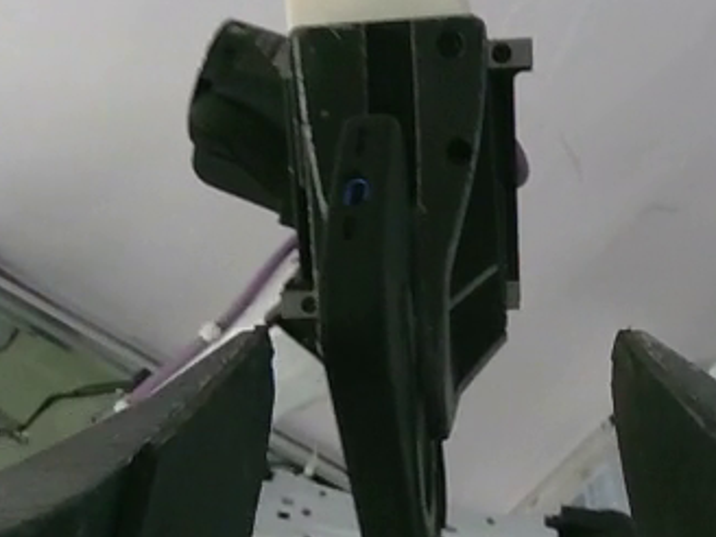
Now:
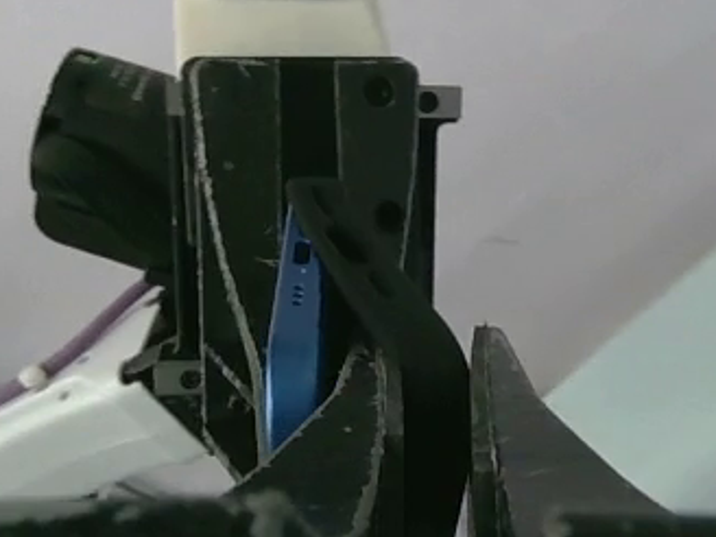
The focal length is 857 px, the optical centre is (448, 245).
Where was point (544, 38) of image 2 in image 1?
[689, 4]
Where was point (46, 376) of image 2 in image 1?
moved
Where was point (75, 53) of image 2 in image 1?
moved
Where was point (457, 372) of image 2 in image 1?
on the gripper
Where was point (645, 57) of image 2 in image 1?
out of view
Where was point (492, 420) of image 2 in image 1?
on the gripper
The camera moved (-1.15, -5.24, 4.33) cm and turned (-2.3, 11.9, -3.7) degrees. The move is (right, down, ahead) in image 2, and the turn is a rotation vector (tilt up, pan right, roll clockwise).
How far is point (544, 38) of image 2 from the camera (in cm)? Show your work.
In image 1: (689, 4)
Lens distortion: small
Corrected for the turn = (689, 4) rotated by (2.3, -11.9, 3.7) degrees = (522, -14)
Parallax in y = -14 − 38 = -52 px
Pixels from centre = -14 − 245 = -259 px
Depth = (focal length × move down − pixels from centre × move ahead) / parallax = (857 × (-5.24) − (-259) × 4.33) / (-52) = (-4490.68 − (-1121.47)) / (-52) = -3369.21 / (-52) = 64.8 cm
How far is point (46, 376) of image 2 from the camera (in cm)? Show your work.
In image 1: it moved, so can't triangulate
Estimated depth ≈ 37.5 cm
